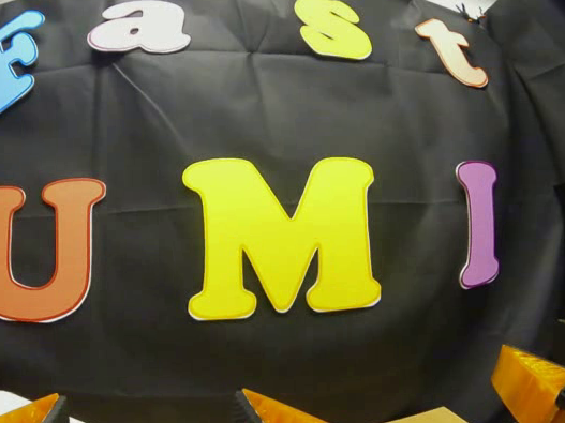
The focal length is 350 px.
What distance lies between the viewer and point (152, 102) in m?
0.59

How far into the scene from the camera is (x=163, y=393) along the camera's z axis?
484 mm

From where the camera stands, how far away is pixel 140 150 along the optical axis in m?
0.56

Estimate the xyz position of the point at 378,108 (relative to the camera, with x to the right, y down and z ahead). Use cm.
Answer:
(22.5, -25.0, 70.2)

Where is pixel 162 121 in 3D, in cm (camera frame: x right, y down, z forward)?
(-20.6, -19.3, 58.4)

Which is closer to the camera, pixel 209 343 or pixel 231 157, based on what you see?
pixel 209 343

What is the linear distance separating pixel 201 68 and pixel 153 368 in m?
0.66

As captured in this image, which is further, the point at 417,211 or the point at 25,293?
the point at 417,211

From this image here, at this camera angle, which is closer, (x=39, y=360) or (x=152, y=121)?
(x=39, y=360)

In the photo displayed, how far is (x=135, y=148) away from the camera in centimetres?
56.3

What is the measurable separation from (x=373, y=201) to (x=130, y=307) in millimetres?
480

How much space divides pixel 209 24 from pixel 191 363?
81.2 centimetres

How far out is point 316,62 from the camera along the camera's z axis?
2.364 feet

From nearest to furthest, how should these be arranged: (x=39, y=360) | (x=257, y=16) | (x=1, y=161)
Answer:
(x=39, y=360) < (x=1, y=161) < (x=257, y=16)

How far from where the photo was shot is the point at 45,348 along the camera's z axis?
1.420ft

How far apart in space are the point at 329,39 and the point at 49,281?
867 mm

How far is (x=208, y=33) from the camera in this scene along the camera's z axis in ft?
2.23

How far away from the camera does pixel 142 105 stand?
23.05 inches

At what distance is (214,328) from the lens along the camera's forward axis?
1.706 feet

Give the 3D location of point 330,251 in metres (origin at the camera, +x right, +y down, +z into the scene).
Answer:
(0.085, 0.074, 0.589)

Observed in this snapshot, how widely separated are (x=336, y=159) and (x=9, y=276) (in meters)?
0.64

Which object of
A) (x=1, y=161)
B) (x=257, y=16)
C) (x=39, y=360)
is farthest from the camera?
(x=257, y=16)

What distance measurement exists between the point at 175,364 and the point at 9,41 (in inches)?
36.21
